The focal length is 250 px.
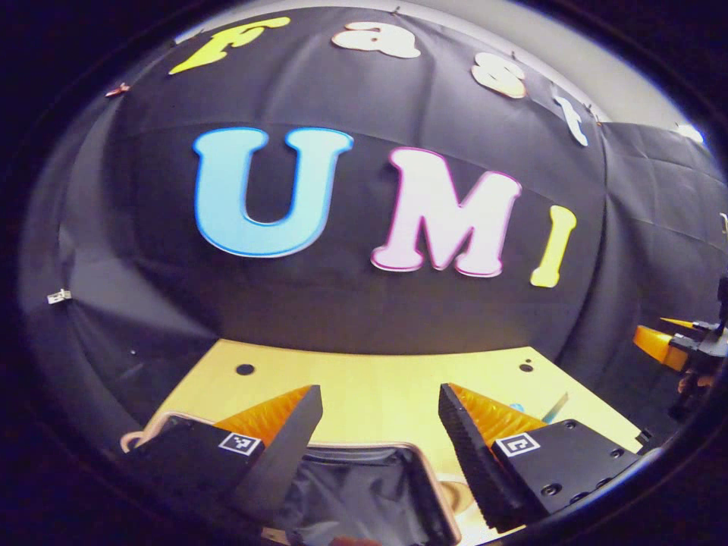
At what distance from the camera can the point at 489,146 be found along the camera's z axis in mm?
469

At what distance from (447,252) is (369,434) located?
0.49m

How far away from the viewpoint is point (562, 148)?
1.511ft

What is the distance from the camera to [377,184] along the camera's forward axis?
480 mm

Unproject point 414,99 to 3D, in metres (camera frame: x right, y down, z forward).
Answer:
(0.107, -0.461, 0.419)

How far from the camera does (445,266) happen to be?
56.6 cm

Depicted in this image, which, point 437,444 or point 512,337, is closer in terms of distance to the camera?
point 437,444

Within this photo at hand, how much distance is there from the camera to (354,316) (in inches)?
23.39

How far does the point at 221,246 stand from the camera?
0.48 meters

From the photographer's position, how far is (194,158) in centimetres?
41.1

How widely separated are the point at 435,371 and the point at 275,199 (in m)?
0.64

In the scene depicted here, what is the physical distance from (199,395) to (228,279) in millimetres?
340

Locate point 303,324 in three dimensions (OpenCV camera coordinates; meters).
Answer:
(-0.157, 0.151, 0.599)

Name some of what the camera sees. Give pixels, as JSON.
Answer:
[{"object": "open suitcase", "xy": [382, 493]}]

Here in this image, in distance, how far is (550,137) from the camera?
46.2 cm

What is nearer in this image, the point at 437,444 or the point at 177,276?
the point at 437,444

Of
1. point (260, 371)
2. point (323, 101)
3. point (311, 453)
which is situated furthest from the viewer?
point (260, 371)

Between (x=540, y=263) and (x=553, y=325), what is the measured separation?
296mm
